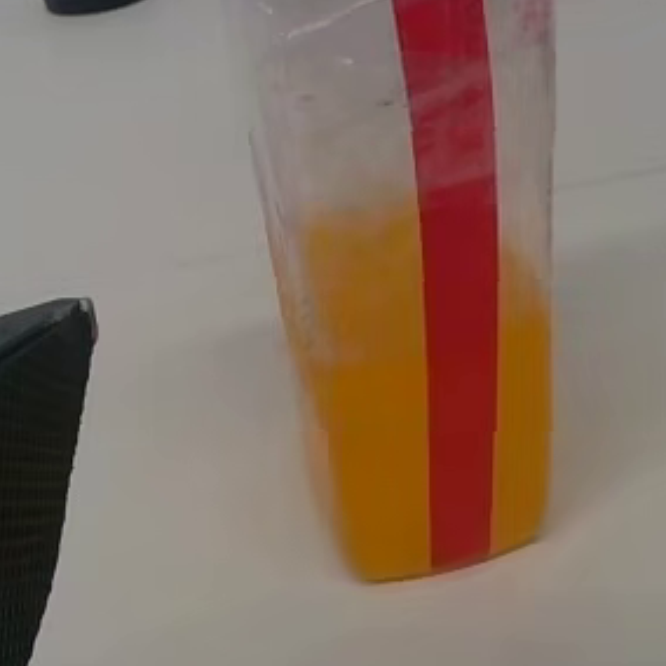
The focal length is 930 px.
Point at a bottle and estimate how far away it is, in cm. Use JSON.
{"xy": [397, 151], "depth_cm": 13.3}
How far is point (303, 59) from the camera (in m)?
0.128
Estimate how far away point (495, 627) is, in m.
0.163
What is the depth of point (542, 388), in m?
0.160
